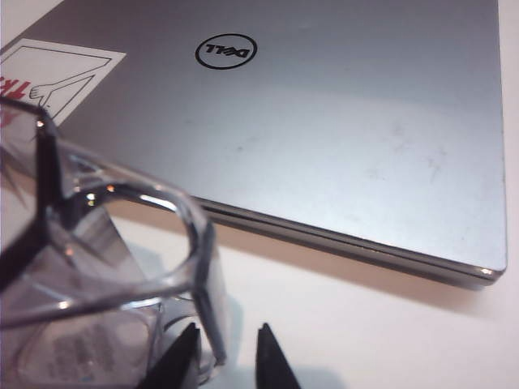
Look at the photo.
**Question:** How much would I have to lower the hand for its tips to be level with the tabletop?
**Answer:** 5.6 cm

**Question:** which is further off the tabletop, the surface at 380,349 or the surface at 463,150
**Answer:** The surface at 463,150

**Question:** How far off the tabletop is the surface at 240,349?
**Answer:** 0.0 cm

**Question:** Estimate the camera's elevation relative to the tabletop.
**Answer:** 15.4 cm

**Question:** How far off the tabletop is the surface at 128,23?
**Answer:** 2.2 cm

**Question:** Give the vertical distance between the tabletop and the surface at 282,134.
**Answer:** 2.1 cm

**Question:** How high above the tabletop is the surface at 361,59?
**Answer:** 2.1 cm

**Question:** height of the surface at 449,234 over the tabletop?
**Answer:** 2.0 cm

